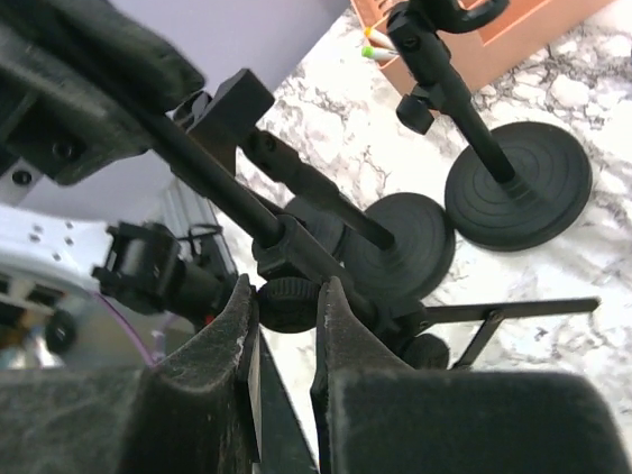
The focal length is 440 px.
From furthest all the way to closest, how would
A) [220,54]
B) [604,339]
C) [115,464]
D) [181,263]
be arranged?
[220,54]
[181,263]
[604,339]
[115,464]

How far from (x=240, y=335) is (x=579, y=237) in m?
0.300

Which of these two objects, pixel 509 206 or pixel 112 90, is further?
pixel 509 206

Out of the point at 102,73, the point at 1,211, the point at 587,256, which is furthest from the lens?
the point at 1,211

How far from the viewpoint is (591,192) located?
31.9 centimetres

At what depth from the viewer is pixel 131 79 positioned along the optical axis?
3.93 inches

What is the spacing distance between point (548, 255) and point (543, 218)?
2.8 centimetres

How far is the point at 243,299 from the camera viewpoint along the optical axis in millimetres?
117

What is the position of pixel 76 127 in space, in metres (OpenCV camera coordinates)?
(-0.070, -0.032, 0.127)

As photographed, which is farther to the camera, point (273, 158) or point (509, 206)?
point (509, 206)

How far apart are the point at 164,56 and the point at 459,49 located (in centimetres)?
35.4

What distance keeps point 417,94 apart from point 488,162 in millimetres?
96

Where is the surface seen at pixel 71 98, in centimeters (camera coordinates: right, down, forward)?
(-5.2, -2.9, 9.2)

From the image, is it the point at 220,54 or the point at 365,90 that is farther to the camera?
the point at 220,54

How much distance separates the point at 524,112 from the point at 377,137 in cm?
15.6

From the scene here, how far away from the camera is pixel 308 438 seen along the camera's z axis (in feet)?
1.280

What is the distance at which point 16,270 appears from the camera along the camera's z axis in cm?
41.5

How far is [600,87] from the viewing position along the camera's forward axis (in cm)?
34.5

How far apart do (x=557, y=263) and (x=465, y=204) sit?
0.082m

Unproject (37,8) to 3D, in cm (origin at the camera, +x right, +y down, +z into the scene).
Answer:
(-6.3, -5.1, 9.7)

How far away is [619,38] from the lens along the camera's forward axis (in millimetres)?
351

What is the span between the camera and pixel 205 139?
24.5 cm

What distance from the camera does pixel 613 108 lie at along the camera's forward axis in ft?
1.088
